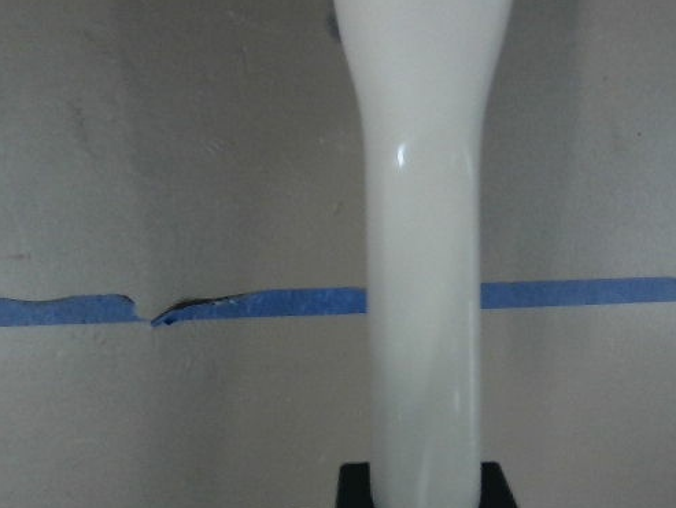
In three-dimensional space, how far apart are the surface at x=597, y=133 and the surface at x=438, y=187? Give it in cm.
9.6
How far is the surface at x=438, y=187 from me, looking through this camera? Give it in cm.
13.1
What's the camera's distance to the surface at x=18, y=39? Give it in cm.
17.7
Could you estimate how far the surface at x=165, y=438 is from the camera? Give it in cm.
22.8
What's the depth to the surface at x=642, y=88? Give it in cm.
19.5
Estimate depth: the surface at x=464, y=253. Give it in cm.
13.3
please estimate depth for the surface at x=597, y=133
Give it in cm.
20.0
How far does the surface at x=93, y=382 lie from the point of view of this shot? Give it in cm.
21.7
